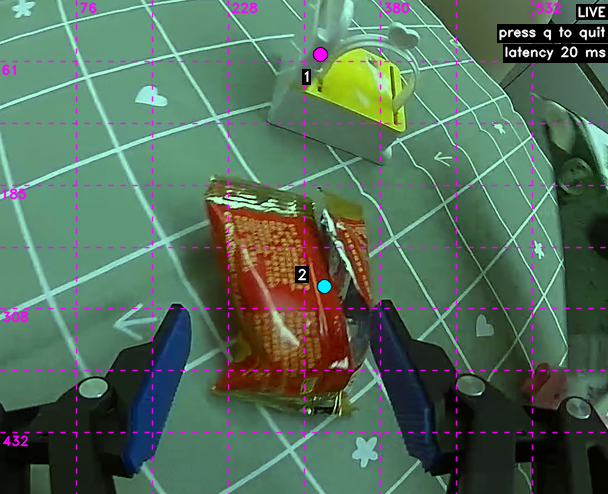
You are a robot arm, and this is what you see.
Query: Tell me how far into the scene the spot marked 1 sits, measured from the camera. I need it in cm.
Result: 14.7 cm
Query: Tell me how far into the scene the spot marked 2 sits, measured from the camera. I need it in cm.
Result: 13.5 cm
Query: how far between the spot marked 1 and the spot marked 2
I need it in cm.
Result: 9.4 cm
